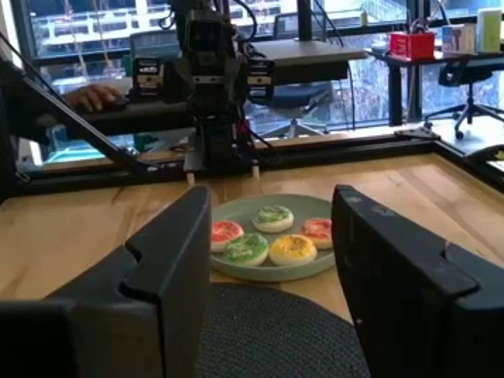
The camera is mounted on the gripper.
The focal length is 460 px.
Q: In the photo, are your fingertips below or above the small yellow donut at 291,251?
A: The fingertips appear above the small yellow donut at 291,251 in the photo.
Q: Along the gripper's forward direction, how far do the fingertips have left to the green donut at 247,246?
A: Around 31.2 centimetres forward.
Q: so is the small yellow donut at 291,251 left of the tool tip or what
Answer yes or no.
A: no
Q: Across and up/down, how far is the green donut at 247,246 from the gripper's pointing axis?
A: Move 0.4 centimetres right and 23.2 centimetres down.
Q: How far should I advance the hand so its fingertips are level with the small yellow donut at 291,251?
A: Approx. 29.7 centimetres.
